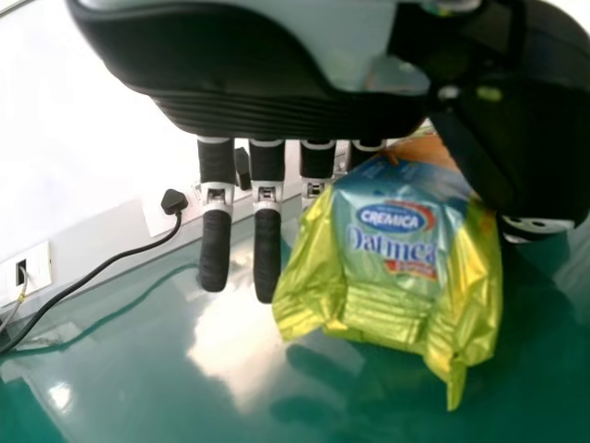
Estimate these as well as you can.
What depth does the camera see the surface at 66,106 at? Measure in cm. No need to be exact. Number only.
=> 50
